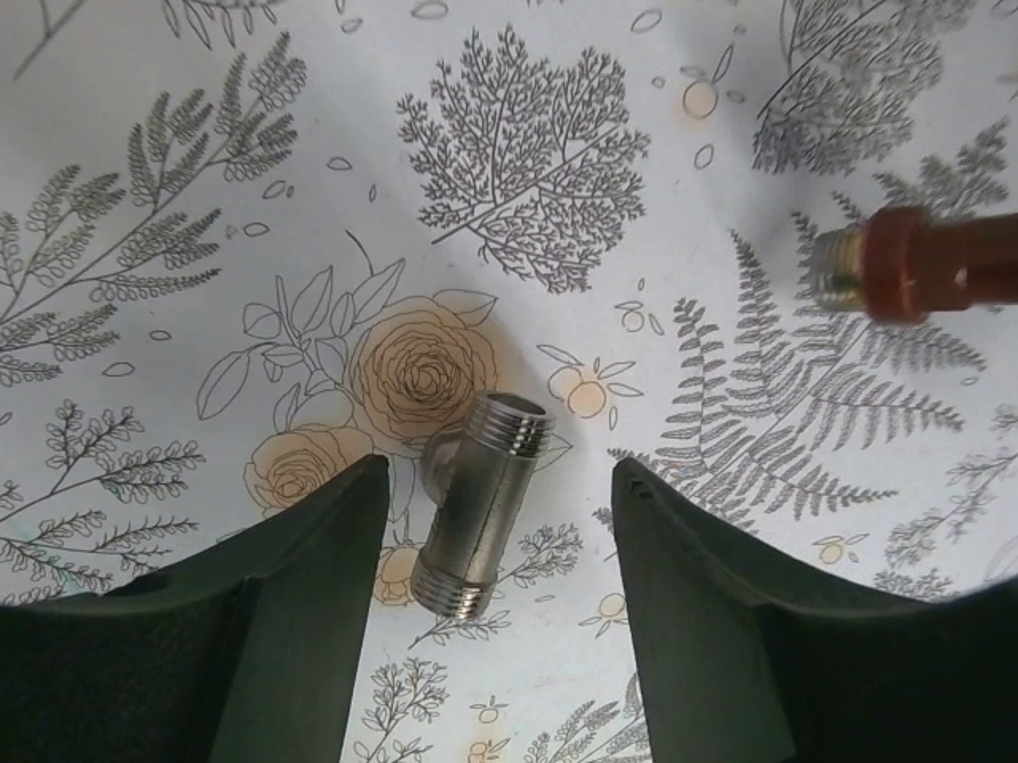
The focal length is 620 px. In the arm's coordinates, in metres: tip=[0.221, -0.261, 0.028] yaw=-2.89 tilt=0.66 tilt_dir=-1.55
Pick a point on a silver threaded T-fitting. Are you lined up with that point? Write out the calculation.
Silver threaded T-fitting: pixel (477, 506)
Going straight down, the gripper lands at: (496, 466)
Offset right in the image ≈ -0.006 m
Offset up in the image ≈ -0.005 m
Image right, in the arm's axes = (cos(yaw), sin(yaw)) = (cos(-2.89), sin(-2.89)) = (-0.969, -0.249)
Image up, in the arm's axes = (-sin(yaw), cos(yaw)) = (0.249, -0.969)
Move = offset right × image right + offset up × image up = -0.006 × (-0.969, -0.249) + (-0.005) × (0.249, -0.969) = (0.005, 0.006) m
Goal = tip + move = (0.221, -0.261) + (0.005, 0.006) = (0.226, -0.255) m
Distance to move = √(0.005² + 0.006²) = 0.008 m
Lined up (within 0.02 m)? 0.008 < 0.02, so yes
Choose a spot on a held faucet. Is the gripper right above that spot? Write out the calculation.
Held faucet: pixel (931, 267)
Going straight down, the gripper lands at: (496, 466)
Offset right in the image ≈ 0.088 m
Offset up in the image ≈ 0.049 m
Image right, in the arm's axes = (cos(yaw), sin(yaw)) = (cos(-2.89), sin(-2.89)) = (-0.969, -0.249)
Image up, in the arm's axes = (-sin(yaw), cos(yaw)) = (0.249, -0.969)
Move = offset right × image right + offset up × image up = 0.088 × (-0.969, -0.249) + 0.049 × (0.249, -0.969) = (-0.073, -0.069) m
Goal = tip + move = (0.221, -0.261) + (-0.073, -0.069) = (0.148, -0.330) m
Distance to move = √((-0.073)² + (-0.069)²) = 0.100 m
Lined up (within 0.02 m)? 0.100 ≥ 0.02, so no
